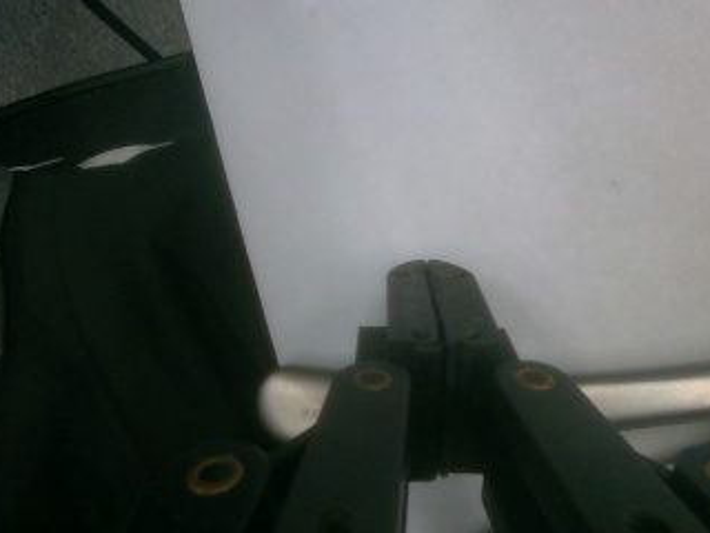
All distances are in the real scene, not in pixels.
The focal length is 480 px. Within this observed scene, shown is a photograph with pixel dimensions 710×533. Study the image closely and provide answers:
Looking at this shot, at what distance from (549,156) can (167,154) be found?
163 millimetres

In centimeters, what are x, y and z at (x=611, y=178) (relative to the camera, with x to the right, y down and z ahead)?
(6.0, -2.1, 11.0)

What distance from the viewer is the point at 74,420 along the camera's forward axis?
0.184 m

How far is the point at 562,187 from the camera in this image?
0.111 metres

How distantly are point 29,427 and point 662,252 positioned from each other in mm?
215

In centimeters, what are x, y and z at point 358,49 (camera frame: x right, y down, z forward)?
(0.1, -5.7, 12.7)

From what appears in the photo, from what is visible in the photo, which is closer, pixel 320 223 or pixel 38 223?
pixel 320 223

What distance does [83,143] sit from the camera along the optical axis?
0.279 metres

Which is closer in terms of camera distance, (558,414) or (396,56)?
(558,414)

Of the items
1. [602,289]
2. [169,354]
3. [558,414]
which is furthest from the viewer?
[169,354]

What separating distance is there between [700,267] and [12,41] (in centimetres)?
123.5

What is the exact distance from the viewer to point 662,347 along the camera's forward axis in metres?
0.085

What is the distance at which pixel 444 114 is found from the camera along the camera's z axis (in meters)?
0.120

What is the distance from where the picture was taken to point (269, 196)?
12.3cm

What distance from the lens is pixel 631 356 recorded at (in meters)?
0.085

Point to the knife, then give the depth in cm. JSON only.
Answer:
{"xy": [691, 391], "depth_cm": 8.0}

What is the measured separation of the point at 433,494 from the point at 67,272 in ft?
0.585

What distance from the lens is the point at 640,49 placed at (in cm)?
11.4
